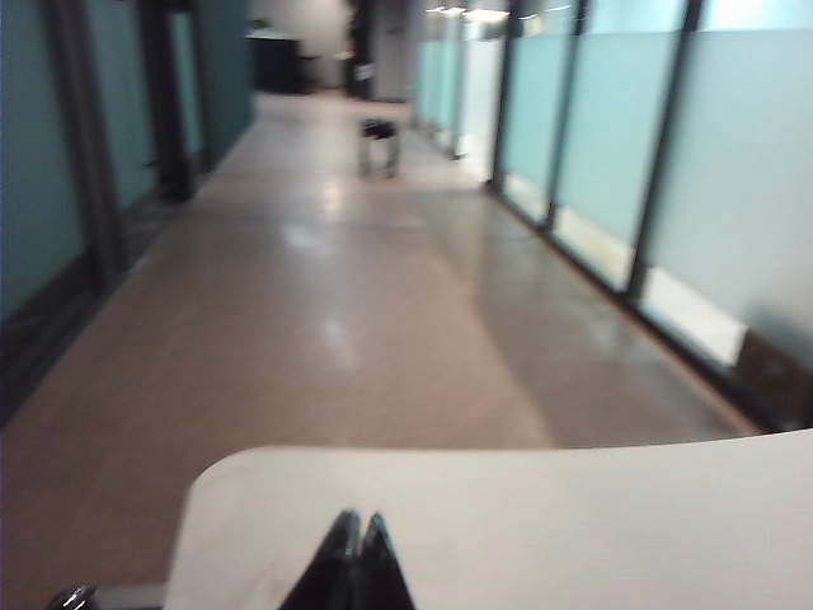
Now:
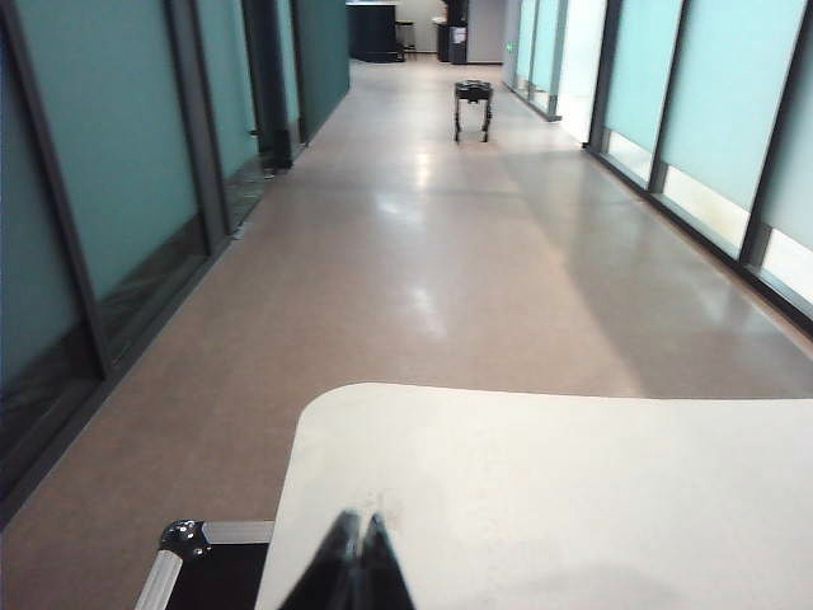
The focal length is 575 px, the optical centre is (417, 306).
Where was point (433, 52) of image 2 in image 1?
[340, 87]
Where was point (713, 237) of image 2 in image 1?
[601, 272]
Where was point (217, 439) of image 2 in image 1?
[110, 492]
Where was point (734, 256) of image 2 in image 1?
[620, 289]
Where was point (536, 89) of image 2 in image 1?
[439, 129]
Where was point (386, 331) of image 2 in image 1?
[294, 368]
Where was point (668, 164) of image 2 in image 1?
[561, 204]
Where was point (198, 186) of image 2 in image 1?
[91, 219]
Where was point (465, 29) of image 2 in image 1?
[371, 67]
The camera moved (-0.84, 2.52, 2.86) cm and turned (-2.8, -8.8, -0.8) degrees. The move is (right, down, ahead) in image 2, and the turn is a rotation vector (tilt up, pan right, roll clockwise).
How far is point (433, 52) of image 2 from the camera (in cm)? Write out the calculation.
In image 1: (340, 87)
Lens distortion: small
Without the rotation = (340, 87) rotated by (2.8, 8.8, 0.8) degrees = (431, 56)
Shift in y = 56 - 52 = 4 px, too small to triangulate
Depth ~ 589.0 cm
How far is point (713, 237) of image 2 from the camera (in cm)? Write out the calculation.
In image 1: (601, 272)
Lens distortion: small
Without the rotation = (601, 272) rotated by (2.8, 8.8, 0.8) degrees = (706, 244)
Shift in x = 706 - 713 = -7 px, too small to triangulate
Depth ~ 257.4 cm
